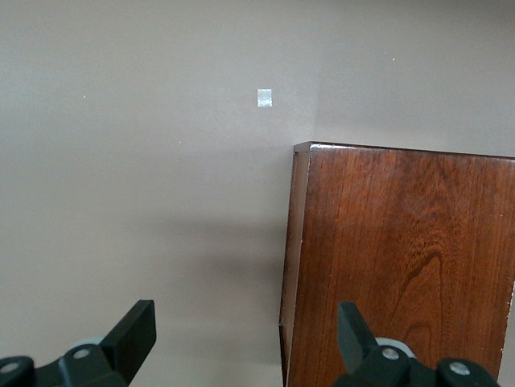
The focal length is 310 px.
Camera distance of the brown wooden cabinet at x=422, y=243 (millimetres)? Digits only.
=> 351
